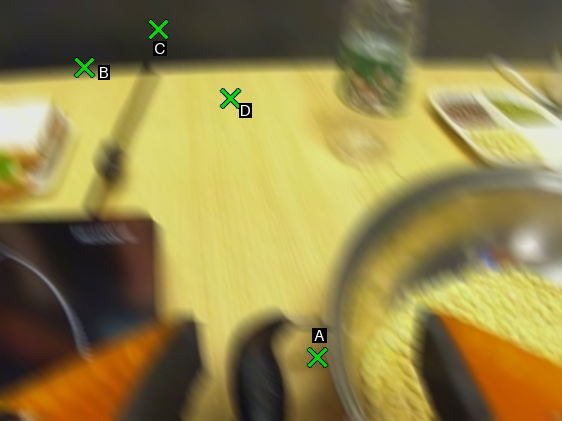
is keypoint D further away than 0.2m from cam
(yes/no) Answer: yes
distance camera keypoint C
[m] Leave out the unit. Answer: 0.480
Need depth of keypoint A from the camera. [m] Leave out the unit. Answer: 0.235
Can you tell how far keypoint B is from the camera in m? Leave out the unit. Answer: 0.501
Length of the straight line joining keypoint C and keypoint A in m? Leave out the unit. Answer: 0.443
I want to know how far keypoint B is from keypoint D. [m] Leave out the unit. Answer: 0.199
